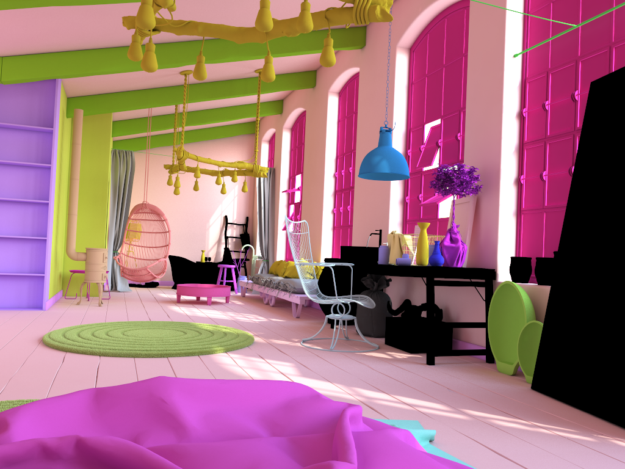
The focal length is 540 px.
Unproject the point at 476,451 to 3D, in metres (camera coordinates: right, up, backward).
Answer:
(0.75, -0.96, -2.47)

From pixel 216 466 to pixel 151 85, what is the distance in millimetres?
8183

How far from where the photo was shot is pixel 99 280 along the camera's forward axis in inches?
306

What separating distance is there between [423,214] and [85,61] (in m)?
4.37

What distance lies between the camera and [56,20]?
5445 millimetres

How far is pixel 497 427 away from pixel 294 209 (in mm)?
8435

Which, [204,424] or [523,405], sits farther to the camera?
[523,405]

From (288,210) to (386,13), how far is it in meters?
8.24

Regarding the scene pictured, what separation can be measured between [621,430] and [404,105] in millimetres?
4780

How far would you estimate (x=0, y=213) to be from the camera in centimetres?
697

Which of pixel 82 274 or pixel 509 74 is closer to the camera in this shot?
pixel 509 74

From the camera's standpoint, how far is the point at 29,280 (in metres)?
7.07

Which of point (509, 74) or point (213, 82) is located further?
point (213, 82)

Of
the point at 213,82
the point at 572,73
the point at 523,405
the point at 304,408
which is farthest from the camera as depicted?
the point at 213,82

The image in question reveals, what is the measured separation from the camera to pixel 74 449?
3.60 ft

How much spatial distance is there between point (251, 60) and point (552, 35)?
4757 mm

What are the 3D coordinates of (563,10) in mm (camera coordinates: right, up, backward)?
(2077, 1906, -4475)

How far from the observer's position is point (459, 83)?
5808 mm

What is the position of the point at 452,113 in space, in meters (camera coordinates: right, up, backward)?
(1.52, 1.38, -5.88)

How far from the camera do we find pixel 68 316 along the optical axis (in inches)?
254

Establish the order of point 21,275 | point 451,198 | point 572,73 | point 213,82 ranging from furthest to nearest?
point 451,198
point 213,82
point 21,275
point 572,73

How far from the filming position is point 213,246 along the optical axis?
13104 mm

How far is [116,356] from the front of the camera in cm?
423
